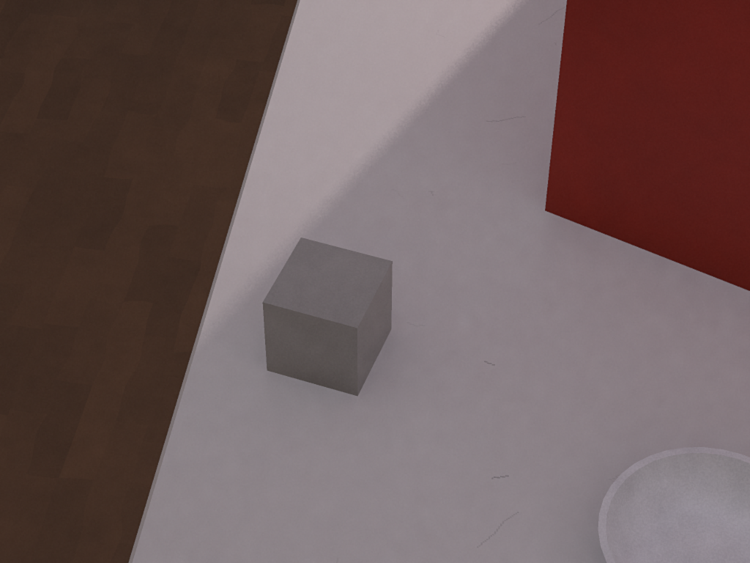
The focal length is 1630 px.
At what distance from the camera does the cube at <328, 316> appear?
About 673 millimetres.

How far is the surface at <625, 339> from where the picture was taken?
About 723 millimetres.

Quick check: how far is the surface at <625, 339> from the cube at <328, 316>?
About 140 millimetres.

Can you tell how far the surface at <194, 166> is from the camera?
About 2040 millimetres.

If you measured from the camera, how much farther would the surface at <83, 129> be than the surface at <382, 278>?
About 1402 millimetres.

